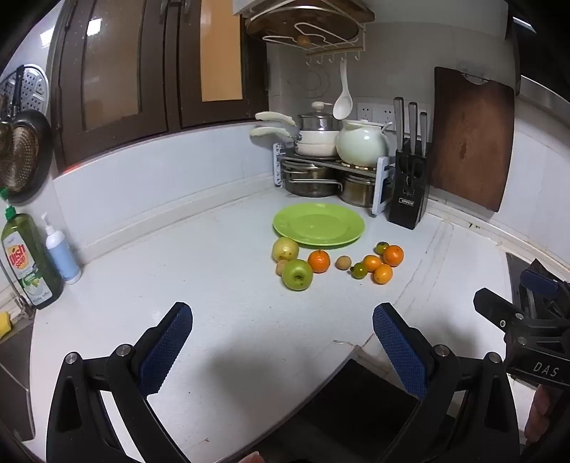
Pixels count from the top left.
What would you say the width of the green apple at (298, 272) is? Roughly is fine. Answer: approximately 5cm
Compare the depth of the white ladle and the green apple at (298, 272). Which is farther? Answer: the white ladle
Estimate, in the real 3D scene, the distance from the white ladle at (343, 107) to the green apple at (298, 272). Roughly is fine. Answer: approximately 56cm
